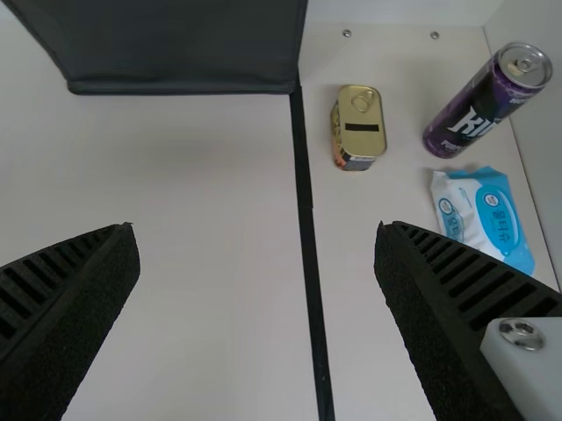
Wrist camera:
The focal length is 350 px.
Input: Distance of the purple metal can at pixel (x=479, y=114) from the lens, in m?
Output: The purple metal can at pixel (x=479, y=114) sits 0.373 m from the camera.
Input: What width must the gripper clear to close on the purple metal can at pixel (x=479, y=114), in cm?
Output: Edge to edge, the purple metal can at pixel (x=479, y=114) spans 5.5 cm.
